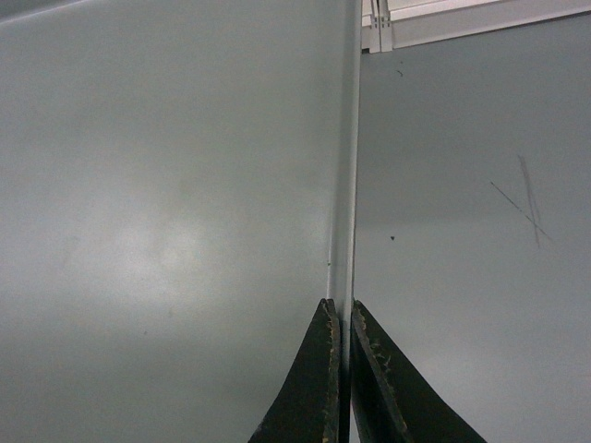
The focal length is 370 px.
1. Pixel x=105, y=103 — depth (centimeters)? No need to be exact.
about 16 centimeters
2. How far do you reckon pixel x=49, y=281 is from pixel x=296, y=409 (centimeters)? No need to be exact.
about 12 centimeters
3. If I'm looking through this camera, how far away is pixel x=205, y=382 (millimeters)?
about 108 millimeters
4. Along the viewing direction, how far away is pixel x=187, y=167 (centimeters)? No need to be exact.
about 14 centimeters
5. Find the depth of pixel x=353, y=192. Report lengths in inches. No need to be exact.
about 5 inches
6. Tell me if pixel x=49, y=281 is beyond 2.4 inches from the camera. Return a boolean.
true
